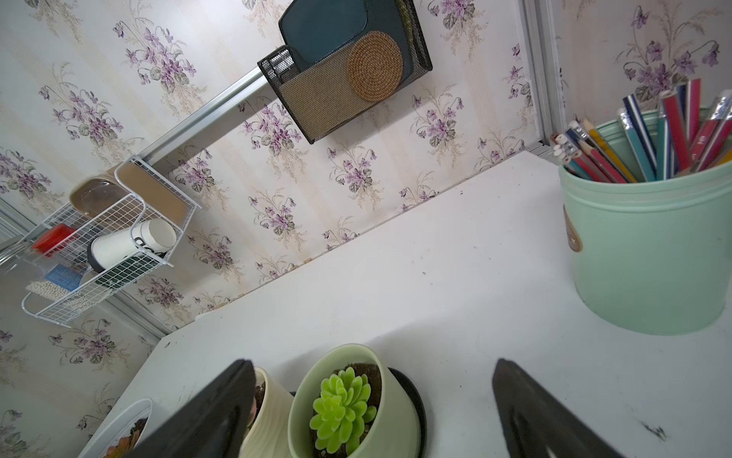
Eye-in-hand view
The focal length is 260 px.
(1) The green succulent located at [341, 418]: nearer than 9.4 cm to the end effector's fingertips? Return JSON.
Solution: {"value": false}
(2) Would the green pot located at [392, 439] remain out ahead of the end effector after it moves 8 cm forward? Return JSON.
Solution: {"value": false}
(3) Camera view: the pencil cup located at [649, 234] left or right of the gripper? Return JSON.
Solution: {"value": "right"}
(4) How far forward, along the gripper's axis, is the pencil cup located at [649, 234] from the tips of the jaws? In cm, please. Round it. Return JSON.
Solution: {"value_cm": 10}
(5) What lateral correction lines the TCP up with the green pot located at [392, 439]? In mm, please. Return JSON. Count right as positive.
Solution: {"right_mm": 19}
